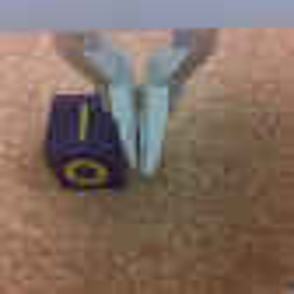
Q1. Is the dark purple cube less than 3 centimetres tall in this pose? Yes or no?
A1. no

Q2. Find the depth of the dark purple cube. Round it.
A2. around 16 centimetres

